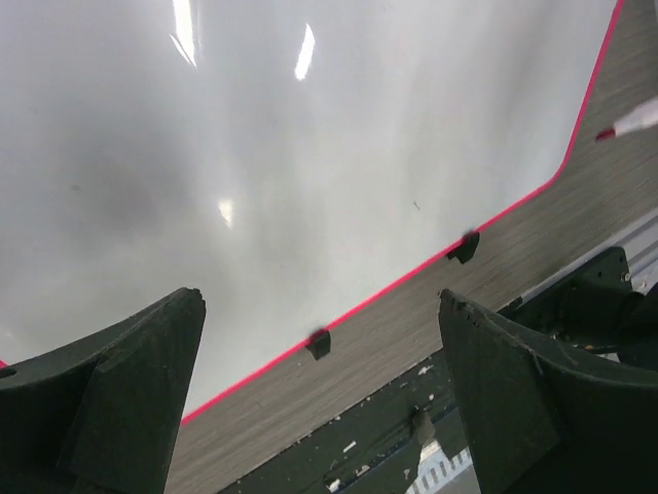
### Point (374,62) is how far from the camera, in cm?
Around 20 centimetres.

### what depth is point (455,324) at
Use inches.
Around 5 inches.

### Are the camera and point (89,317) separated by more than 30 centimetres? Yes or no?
No.

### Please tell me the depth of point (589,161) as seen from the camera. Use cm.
Around 44 centimetres.

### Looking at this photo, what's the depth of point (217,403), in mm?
Around 295 millimetres.

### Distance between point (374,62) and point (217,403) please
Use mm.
Around 250 millimetres.

